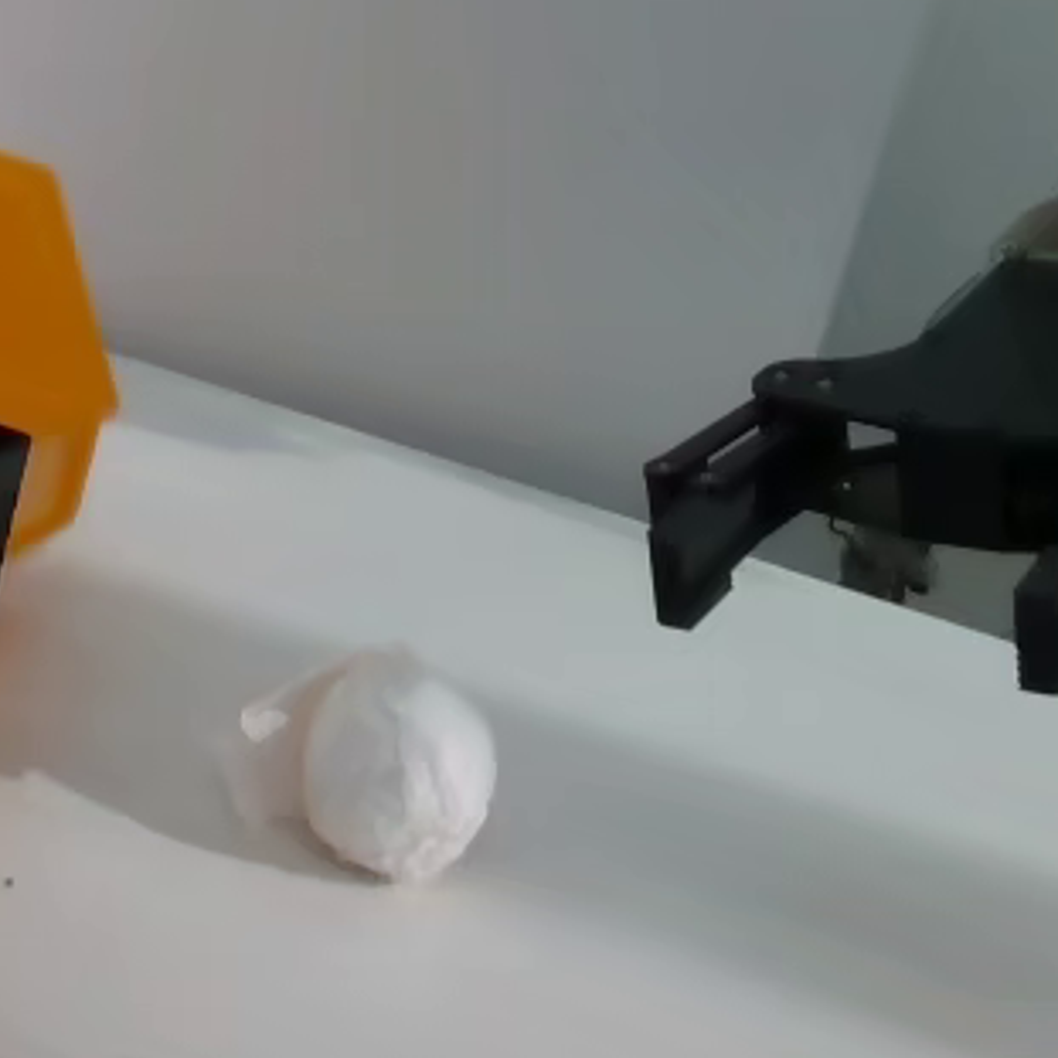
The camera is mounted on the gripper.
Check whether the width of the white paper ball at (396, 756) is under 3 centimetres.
no
